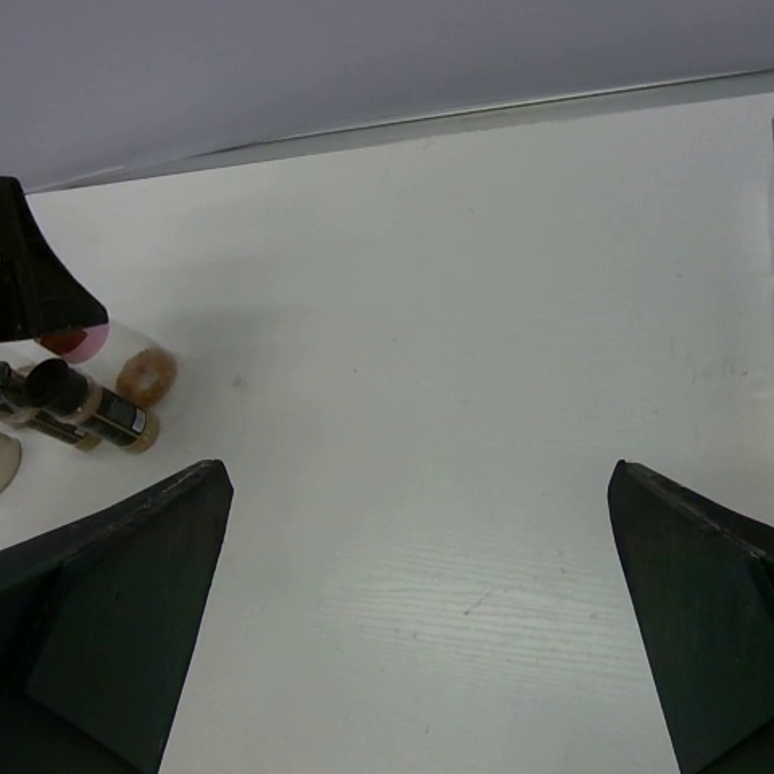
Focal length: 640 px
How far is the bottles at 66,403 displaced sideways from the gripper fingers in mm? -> My estimate is 257 millimetres left.
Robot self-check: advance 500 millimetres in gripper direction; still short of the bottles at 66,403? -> No
